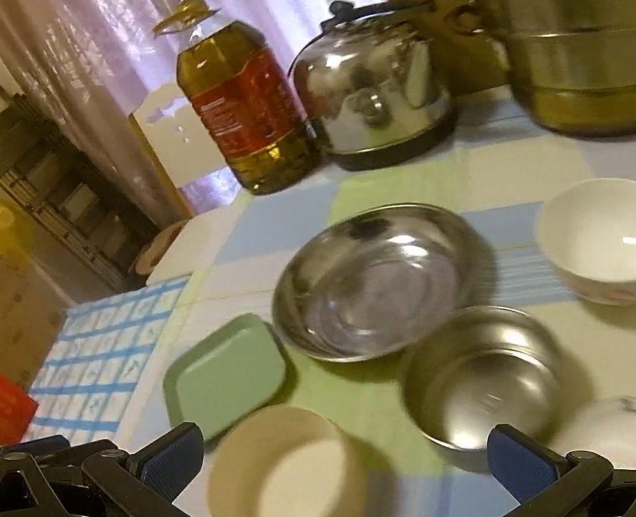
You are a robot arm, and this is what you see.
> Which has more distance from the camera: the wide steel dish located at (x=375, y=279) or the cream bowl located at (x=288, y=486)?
The wide steel dish lies farther out.
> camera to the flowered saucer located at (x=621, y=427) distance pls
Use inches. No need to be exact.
The flowered saucer located at (x=621, y=427) sits about 9 in away.
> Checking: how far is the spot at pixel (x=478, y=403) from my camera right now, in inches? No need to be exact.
Depth: 12 in.
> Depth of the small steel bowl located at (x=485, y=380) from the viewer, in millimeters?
About 306 mm from the camera.
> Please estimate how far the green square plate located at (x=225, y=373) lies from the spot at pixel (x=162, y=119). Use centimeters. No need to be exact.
It's about 139 cm.
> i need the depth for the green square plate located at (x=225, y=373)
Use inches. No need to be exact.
Its depth is about 18 in.
